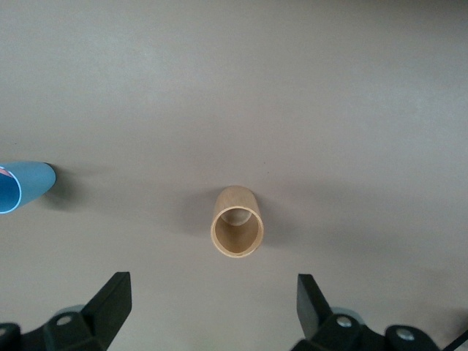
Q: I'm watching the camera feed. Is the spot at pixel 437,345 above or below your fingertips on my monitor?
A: In the photo, the spot at pixel 437,345 is below the fingertips.
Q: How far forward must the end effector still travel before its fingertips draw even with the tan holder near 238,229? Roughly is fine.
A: Still 35 cm.
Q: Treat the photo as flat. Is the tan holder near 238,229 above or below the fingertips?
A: In the photo, the tan holder near 238,229 is above the fingertips.
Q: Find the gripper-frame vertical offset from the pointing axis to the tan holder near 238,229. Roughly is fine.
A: Move 8 cm down.
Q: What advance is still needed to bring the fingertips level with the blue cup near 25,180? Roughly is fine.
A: About 29 cm.
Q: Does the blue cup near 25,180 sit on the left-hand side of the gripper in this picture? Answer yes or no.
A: yes
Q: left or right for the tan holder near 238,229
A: Right, that's it.
